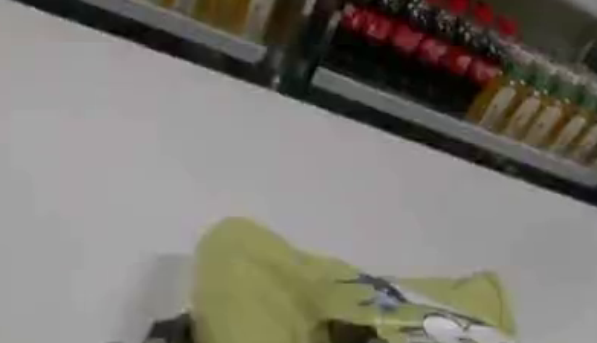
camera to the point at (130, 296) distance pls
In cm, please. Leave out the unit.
22.2
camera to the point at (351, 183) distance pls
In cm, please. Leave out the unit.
46.4
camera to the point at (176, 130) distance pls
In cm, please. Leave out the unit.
39.4
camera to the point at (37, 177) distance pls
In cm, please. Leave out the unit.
26.4
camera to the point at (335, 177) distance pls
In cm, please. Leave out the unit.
45.6
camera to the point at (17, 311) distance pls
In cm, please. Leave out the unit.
18.6
